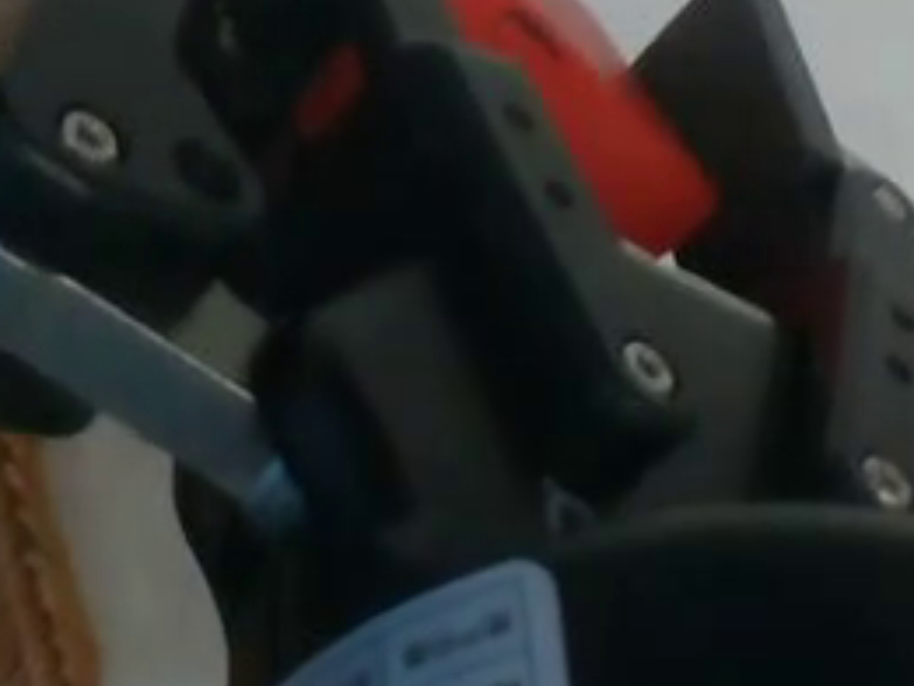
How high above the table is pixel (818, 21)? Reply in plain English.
It's 0.000 m up.
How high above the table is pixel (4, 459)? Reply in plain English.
It's 0.065 m up.
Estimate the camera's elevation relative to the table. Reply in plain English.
The camera is at 0.429 m.
